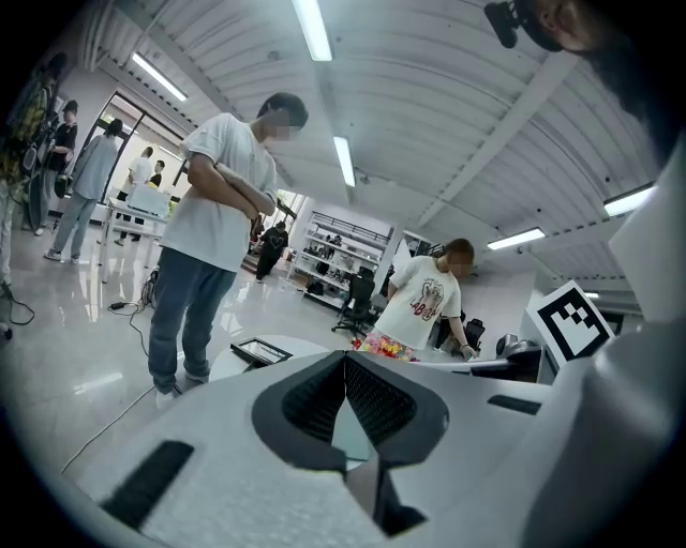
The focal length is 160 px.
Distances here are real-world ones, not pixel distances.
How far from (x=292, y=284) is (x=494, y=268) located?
5503mm

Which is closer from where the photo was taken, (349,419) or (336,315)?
(349,419)

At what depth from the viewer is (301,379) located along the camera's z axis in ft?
0.228

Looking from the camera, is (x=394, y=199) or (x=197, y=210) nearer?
(x=197, y=210)

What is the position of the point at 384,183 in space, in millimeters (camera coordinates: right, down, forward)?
(781, -1713, 2815)

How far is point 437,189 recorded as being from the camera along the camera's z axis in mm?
2330

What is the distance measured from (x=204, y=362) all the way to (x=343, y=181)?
362.3 cm

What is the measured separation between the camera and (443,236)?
3.681 metres

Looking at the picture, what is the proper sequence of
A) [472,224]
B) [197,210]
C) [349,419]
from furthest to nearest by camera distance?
[472,224], [197,210], [349,419]

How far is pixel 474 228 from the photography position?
8.962 feet

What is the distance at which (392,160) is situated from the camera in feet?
6.997

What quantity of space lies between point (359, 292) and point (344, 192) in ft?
8.636

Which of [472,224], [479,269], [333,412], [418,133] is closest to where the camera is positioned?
[333,412]

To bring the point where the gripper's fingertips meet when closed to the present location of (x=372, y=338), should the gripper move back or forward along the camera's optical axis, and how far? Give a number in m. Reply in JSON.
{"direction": "forward", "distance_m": 0.364}

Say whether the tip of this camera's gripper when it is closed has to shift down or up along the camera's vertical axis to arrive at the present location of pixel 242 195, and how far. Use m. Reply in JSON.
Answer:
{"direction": "up", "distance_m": 0.351}

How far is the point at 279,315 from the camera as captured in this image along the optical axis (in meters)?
2.159

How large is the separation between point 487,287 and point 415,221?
10.073 feet

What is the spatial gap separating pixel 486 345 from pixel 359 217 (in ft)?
16.254

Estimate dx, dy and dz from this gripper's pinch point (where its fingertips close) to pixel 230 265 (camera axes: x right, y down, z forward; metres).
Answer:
(-0.467, -0.082, 0.476)

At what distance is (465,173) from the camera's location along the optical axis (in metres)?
1.593

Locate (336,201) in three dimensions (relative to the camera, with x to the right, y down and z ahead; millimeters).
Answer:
(-191, -1874, 4038)

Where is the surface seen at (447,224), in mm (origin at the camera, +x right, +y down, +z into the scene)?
(2284, -1074, 3121)

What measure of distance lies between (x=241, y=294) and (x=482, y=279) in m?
6.187

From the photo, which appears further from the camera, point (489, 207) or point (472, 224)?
point (472, 224)

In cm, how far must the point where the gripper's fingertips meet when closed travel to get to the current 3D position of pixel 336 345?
209.8

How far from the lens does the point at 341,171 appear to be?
288.2 centimetres

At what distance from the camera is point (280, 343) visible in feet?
1.717
